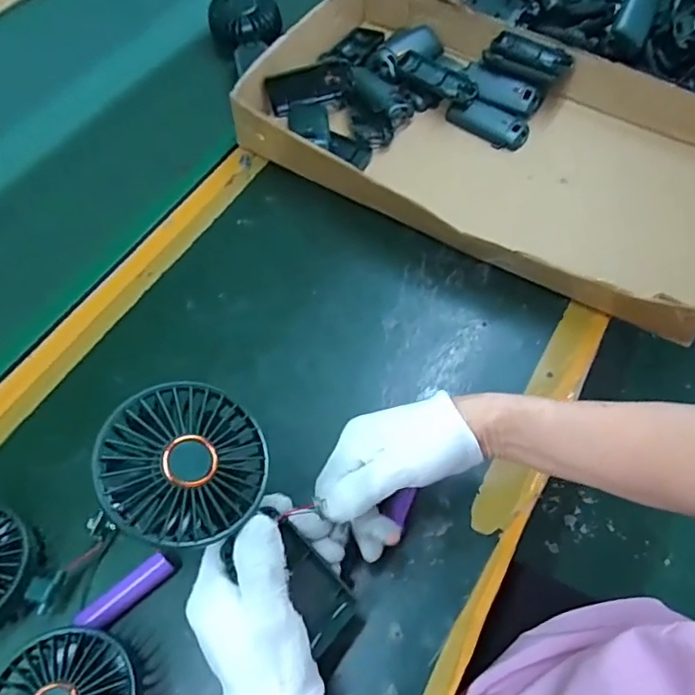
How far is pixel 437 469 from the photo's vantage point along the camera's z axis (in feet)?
1.131

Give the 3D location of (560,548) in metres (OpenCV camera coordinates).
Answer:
(0.431, 0.407, 1.058)

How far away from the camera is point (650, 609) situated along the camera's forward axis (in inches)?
17.56

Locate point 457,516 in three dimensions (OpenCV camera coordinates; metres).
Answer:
(0.087, 0.133, 0.421)

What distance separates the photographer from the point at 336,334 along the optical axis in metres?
0.518

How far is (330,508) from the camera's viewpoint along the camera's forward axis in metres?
0.334

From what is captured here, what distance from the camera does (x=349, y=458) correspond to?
0.357m

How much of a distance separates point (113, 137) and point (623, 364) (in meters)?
1.076

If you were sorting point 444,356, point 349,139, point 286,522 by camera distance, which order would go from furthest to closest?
point 349,139, point 444,356, point 286,522

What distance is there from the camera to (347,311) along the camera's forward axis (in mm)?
530

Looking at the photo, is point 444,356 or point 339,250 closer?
point 444,356

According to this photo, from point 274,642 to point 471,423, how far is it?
170 mm

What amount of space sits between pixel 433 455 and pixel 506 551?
0.435 ft

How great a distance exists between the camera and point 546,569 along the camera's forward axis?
1048mm

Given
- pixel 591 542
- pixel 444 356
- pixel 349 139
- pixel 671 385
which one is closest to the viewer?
pixel 444 356

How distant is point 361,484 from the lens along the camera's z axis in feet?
1.113

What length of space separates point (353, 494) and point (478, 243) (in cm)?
27.9

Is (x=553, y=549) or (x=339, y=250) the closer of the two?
(x=339, y=250)

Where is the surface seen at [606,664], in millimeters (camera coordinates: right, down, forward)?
(143, 176, 282)

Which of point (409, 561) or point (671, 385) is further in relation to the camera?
point (671, 385)

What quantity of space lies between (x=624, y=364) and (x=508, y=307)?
0.841m

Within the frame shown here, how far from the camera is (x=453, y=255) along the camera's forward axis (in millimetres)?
553

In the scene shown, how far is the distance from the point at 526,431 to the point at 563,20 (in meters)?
0.565
